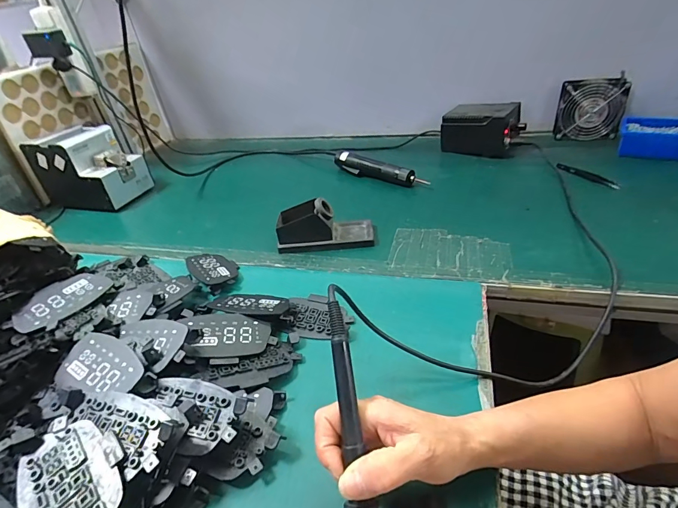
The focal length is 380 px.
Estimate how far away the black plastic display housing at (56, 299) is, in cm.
44.8
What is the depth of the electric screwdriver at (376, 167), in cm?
79.3
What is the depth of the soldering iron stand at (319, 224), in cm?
60.7
